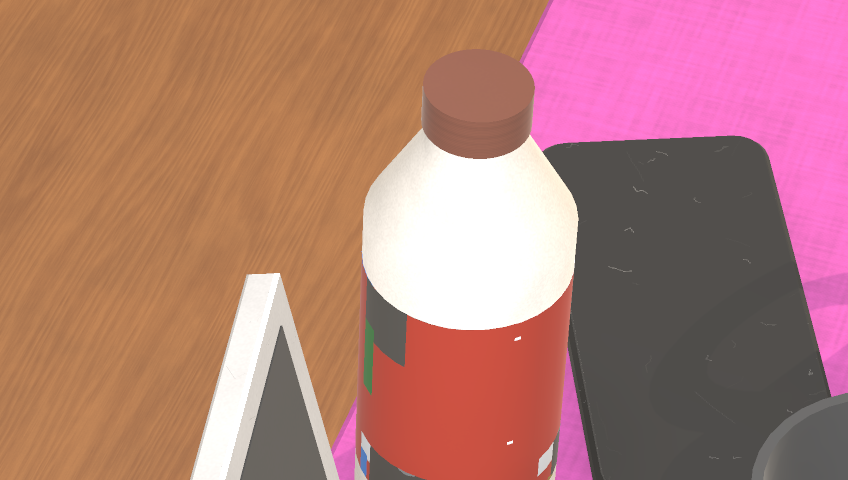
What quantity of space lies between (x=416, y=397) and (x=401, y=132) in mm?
1256

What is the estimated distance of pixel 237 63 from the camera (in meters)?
2.299

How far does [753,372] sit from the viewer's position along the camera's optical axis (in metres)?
1.094

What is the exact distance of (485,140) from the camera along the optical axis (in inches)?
37.59

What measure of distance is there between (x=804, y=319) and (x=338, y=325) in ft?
3.388

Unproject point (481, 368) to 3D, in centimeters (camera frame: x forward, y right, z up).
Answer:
(99.3, 1.6, -3.6)

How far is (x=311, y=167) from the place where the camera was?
223.0cm

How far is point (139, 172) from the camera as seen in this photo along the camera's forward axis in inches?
87.44

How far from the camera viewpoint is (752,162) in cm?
116.3

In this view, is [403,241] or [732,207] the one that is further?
[732,207]

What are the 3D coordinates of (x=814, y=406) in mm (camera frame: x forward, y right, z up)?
(936, 102, -43)

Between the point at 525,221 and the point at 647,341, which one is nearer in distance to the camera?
the point at 525,221

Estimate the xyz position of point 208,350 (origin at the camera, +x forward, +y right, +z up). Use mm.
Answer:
(2111, -127, -65)

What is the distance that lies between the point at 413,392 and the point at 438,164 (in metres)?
0.074

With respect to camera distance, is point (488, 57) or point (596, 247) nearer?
point (488, 57)

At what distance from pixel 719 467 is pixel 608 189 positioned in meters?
0.124

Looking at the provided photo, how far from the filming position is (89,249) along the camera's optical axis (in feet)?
7.117

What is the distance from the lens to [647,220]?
1141 millimetres

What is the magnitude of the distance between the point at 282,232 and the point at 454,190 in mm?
1224

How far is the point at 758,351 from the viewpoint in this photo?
1.100m

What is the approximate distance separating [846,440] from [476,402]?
0.112m
